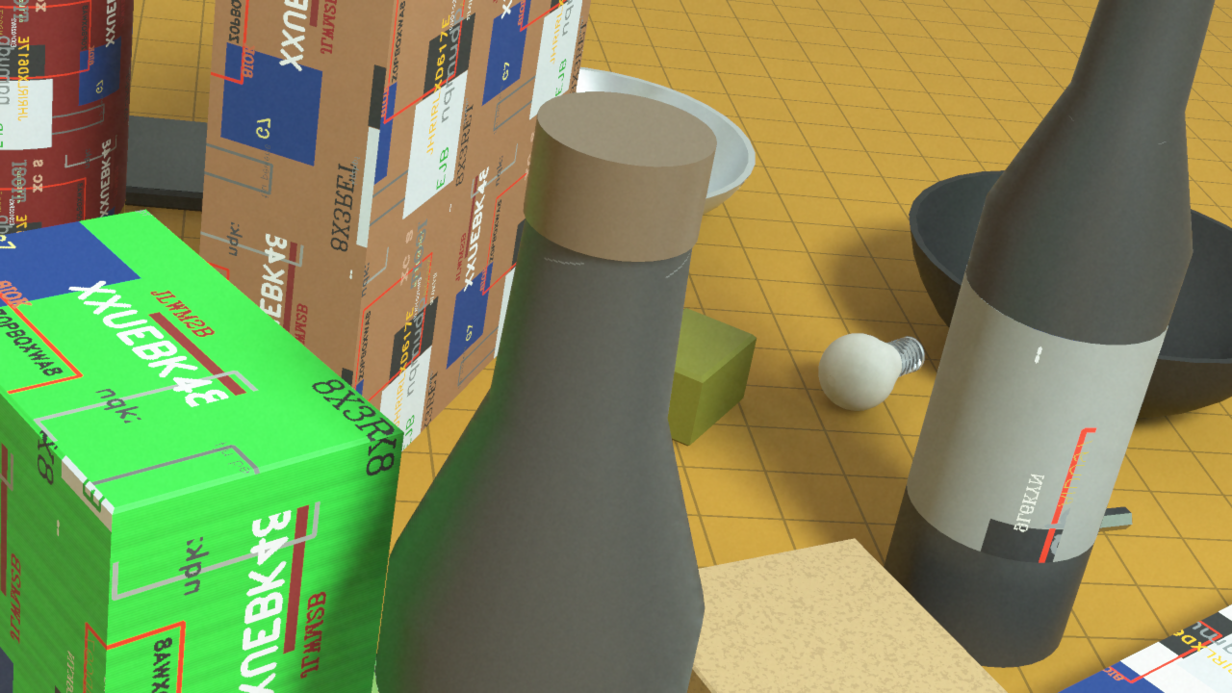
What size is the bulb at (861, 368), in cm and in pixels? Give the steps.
Physical size ≈ 3.3 cm
Edge pixels: (829, 397), (892, 340)
Apparent size = √((892 - 829)² + (397 - 340)²) = 85 px
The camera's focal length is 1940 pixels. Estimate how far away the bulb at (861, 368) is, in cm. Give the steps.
Distance = focal length × physical size / apparent size = 1940 × 3.3 / 85 = 75.3 cm
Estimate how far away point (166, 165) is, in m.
0.792
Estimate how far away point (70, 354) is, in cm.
38.0
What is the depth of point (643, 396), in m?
0.330
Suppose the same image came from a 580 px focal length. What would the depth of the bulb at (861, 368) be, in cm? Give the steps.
Distance = focal length × physical size / apparent size = 580 × 3.3 / 85 = 22.5 cm
